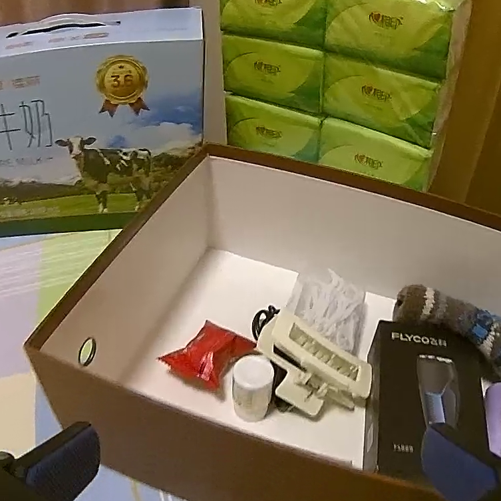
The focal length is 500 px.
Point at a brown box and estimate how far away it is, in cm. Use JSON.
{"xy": [221, 245], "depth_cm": 48.1}
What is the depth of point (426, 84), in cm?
44.6
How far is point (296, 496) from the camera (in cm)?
24.4
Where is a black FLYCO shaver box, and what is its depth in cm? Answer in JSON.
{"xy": [428, 371], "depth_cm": 34.1}
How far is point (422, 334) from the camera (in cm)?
36.4
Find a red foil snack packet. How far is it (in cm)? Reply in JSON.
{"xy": [202, 362], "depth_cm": 35.9}
